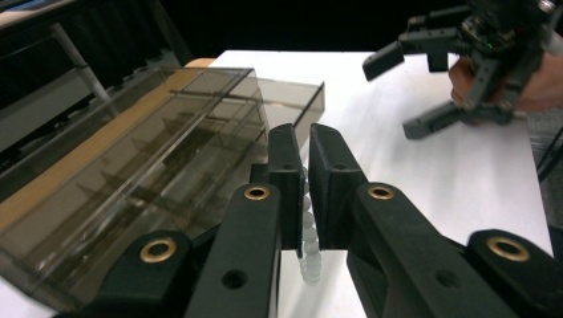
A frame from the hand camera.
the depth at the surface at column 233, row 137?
Maybe 27.7 centimeters.
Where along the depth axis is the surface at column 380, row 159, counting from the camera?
The surface at column 380, row 159 sits about 31.0 centimeters away.
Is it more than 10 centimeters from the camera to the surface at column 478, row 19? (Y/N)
Y
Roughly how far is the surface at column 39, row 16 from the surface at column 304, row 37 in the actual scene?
About 89.1 centimeters.
